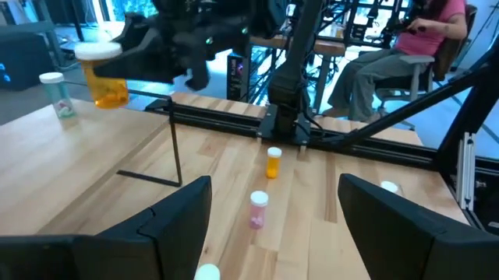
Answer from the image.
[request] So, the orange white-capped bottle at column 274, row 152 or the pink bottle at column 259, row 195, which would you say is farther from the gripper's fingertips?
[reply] The orange white-capped bottle.
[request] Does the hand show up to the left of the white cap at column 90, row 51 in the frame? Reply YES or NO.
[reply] NO.
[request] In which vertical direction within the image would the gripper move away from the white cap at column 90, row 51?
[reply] Down.
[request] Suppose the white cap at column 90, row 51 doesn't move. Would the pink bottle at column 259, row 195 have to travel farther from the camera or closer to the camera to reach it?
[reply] Closer.
